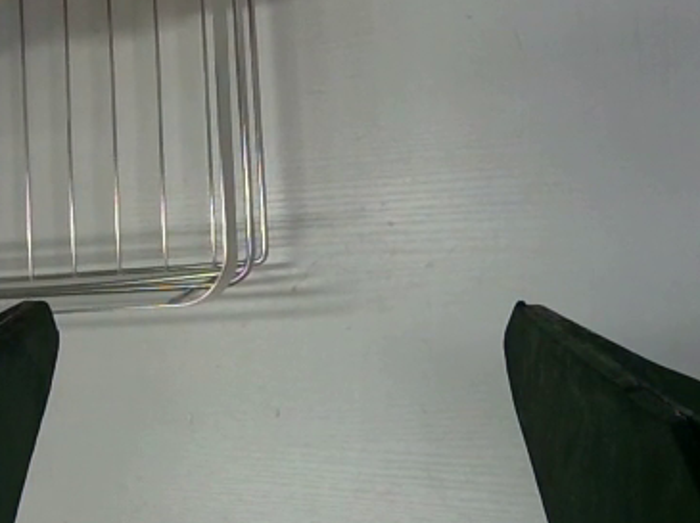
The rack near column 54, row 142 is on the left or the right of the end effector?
Left.
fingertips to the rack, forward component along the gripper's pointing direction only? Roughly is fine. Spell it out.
Twenty-six centimetres.
